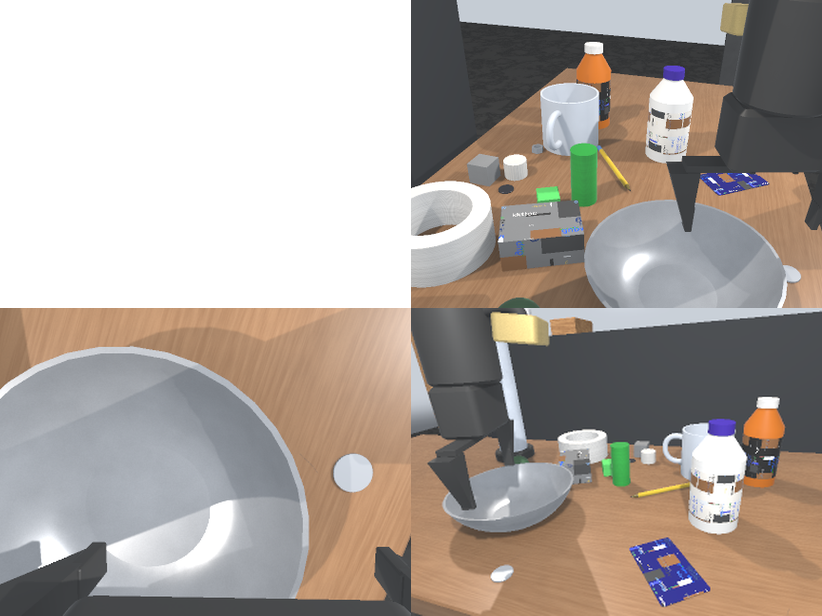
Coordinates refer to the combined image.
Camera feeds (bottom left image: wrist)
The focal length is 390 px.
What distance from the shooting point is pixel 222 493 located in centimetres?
23.0

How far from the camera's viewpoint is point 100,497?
239 millimetres

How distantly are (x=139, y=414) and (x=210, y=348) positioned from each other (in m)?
0.055

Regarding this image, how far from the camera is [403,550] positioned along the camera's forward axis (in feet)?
0.754

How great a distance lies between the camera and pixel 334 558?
0.772 feet

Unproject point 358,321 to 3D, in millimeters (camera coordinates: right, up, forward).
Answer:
(87, 79, 210)

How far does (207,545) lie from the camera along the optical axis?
9.34 inches

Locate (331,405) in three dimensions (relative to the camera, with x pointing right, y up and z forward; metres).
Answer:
(0.073, 0.032, 0.219)

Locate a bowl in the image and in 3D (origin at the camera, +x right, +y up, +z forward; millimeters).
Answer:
[127, 481], at (-45, -11, 236)

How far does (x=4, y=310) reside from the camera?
9.05 inches

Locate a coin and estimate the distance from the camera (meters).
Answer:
[352, 473], 0.223 meters

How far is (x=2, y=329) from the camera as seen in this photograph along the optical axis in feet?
0.761

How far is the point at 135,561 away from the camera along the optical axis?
24.4 centimetres
